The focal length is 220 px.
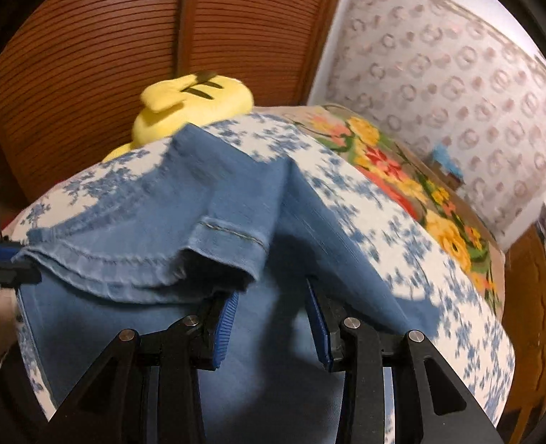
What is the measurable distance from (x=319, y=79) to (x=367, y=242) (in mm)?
2155

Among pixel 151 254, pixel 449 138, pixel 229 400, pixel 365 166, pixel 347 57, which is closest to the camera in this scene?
pixel 229 400

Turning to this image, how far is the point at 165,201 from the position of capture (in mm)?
159

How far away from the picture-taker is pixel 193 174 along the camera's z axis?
16.0 centimetres

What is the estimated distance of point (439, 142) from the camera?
1320mm

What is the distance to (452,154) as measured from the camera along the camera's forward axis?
1279 mm

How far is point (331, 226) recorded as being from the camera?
0.424 ft

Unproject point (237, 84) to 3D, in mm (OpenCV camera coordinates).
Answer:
(-109, -430, 587)

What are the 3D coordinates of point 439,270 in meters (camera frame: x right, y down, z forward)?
(0.210, 0.060, 0.214)

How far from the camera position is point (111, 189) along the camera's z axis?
19.7 centimetres

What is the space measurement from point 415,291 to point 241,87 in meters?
0.68

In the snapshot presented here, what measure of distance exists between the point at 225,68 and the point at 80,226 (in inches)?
31.66

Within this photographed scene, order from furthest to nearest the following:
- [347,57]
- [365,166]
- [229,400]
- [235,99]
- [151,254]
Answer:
[347,57]
[365,166]
[235,99]
[151,254]
[229,400]

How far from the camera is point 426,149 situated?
143.0 cm

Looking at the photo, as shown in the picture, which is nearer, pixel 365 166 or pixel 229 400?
pixel 229 400

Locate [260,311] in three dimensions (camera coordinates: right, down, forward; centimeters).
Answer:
(-0.8, 5.6, 13.2)

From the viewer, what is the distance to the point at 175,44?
497 millimetres

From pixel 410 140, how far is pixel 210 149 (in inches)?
75.68

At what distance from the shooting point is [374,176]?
81.0 centimetres

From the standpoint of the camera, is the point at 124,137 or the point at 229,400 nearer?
the point at 229,400

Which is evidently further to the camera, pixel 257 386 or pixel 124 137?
pixel 124 137

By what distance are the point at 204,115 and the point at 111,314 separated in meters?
0.52

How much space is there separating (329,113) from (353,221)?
101.7 centimetres
